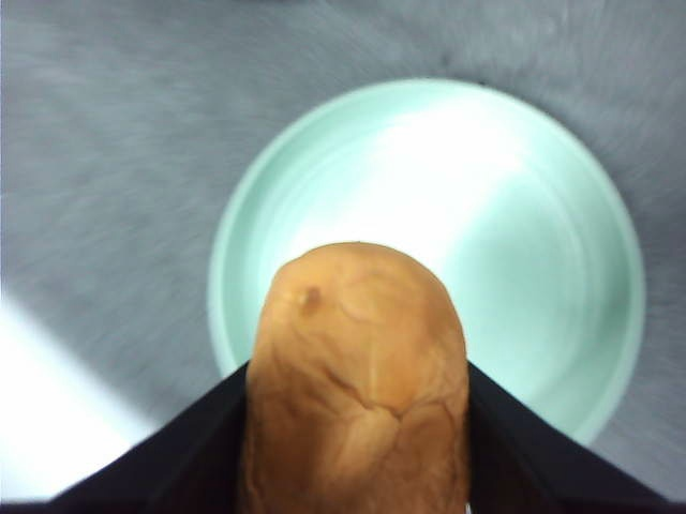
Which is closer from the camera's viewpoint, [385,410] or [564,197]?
[385,410]

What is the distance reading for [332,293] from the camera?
0.299 feet

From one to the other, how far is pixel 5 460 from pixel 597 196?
34.2 centimetres

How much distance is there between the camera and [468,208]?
249 millimetres

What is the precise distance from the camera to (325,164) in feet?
0.83

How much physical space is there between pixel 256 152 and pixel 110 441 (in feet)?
0.58

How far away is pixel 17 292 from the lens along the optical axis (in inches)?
10.89

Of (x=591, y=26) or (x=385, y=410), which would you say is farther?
(x=591, y=26)

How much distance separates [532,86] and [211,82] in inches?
6.92

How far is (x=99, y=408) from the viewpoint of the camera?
267 mm

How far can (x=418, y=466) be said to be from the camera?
8.6 centimetres

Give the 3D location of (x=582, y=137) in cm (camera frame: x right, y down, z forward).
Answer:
(12.0, -6.2, 25.4)

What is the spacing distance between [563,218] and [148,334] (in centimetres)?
22.7

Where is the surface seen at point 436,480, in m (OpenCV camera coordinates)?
(0.015, 0.040, 0.088)

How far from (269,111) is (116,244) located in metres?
0.11

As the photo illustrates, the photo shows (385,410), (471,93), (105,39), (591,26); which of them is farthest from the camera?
(105,39)

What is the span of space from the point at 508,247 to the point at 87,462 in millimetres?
252

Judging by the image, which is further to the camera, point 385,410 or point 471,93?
point 471,93

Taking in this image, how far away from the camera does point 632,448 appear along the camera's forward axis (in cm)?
24.0

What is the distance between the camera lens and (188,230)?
10.63 inches

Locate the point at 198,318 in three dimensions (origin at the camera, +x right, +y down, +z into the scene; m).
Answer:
(-0.084, 0.035, 0.266)

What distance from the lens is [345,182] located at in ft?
0.83

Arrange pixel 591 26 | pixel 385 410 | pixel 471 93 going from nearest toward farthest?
pixel 385 410 → pixel 471 93 → pixel 591 26
